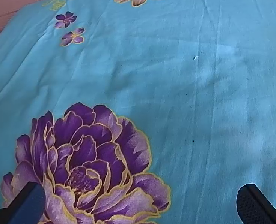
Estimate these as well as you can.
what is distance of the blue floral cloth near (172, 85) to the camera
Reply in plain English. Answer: The estimated depth of the blue floral cloth near (172, 85) from the camera is 246 millimeters.
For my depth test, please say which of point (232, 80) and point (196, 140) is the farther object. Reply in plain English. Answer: Of point (232, 80) and point (196, 140), the more remote from the camera is point (232, 80).
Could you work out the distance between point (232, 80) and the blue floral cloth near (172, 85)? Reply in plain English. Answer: Measured point to point, point (232, 80) and the blue floral cloth near (172, 85) are 66 millimeters apart.
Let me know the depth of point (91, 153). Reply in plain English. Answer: Point (91, 153) appears at a camera distance of 213 millimeters.
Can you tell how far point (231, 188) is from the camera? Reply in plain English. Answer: The depth at point (231, 188) is 173 millimeters.
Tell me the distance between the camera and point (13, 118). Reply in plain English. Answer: The estimated depth of point (13, 118) from the camera is 255 millimeters.
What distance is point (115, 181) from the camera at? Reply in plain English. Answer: The camera is separated from point (115, 181) by 197 millimeters.
